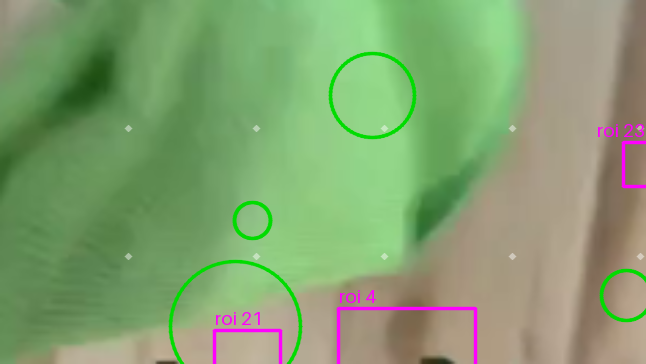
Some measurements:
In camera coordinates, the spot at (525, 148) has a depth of 29.6 cm.
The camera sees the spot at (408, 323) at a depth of 29.8 cm.
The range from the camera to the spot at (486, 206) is 29.7 cm.
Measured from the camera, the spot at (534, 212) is 29.4 cm away.
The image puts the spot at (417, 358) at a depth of 29.7 cm.
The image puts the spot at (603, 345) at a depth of 29.0 cm.
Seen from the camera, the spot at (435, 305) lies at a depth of 29.7 cm.
